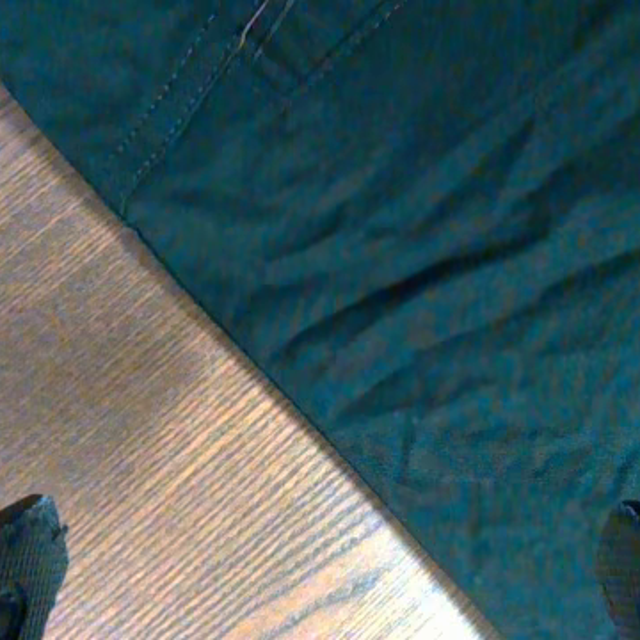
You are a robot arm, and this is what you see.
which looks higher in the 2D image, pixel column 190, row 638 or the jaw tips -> In the 2D image, the jaw tips appear higher than pixel column 190, row 638.
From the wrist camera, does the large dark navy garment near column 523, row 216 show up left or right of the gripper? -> Pretty sure it's right.
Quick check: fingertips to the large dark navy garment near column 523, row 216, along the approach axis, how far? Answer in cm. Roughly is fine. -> 13 centimeters from the fingertips.
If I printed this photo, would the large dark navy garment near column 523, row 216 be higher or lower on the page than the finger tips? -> In the photo, the large dark navy garment near column 523, row 216 appears higher than the finger tips.
